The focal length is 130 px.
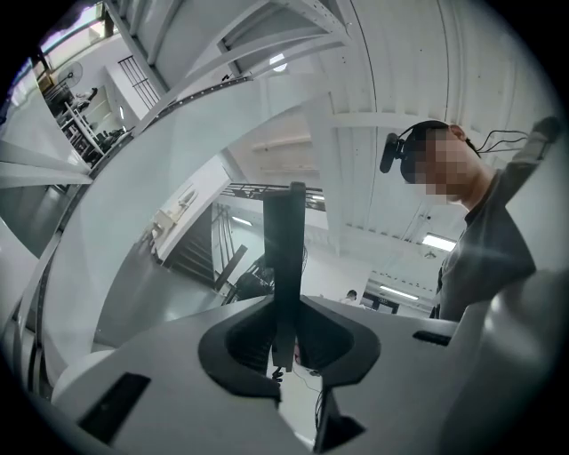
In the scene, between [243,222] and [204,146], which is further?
[243,222]

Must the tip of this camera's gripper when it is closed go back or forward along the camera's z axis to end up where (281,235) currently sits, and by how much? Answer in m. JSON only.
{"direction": "back", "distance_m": 0.024}

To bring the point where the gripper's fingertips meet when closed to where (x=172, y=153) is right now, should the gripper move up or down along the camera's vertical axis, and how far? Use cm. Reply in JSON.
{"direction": "up", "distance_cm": 30.2}

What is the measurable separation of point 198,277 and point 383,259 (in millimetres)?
4068

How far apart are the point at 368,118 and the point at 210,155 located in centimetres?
151.0

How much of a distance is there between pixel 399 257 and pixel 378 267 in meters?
0.810

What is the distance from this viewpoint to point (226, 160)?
486.8cm

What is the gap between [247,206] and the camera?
372.7cm

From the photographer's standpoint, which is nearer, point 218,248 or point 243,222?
point 218,248

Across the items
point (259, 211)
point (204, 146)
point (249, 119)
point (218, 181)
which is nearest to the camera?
point (204, 146)

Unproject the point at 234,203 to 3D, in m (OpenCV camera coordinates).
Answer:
(-1.539, -0.778, 3.990)

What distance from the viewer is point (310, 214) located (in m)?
2.943

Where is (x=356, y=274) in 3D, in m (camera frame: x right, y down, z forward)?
(1.730, 1.109, 2.919)

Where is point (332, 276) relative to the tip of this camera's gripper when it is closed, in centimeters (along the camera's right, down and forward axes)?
(115.8, 111.0, 289.2)

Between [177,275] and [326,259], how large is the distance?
3.249 metres

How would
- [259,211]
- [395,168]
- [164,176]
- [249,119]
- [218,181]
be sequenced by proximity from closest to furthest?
1. [164,176]
2. [249,119]
3. [395,168]
4. [218,181]
5. [259,211]

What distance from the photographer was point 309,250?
137.04 inches

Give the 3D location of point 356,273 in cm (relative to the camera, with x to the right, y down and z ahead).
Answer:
(175.8, 109.1, 292.7)

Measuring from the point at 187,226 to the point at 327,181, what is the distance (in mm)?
2363

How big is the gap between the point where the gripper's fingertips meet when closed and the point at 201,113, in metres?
0.603

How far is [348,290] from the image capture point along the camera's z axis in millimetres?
2764

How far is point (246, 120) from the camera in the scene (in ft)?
1.701

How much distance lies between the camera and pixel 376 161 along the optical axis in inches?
53.75

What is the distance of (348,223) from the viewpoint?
253.1 cm

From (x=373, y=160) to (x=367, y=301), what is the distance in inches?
168.03

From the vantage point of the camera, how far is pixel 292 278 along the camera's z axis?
0.294 ft

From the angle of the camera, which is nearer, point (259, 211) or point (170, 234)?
point (170, 234)
